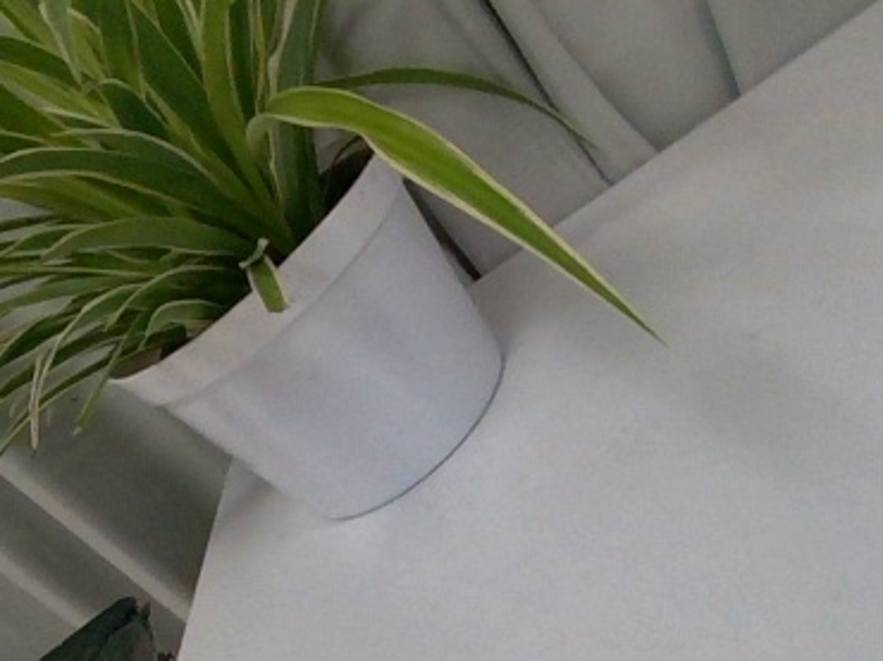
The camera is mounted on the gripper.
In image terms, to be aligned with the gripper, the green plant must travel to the right.
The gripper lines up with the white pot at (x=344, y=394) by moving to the left.
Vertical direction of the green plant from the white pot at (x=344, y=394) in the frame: up
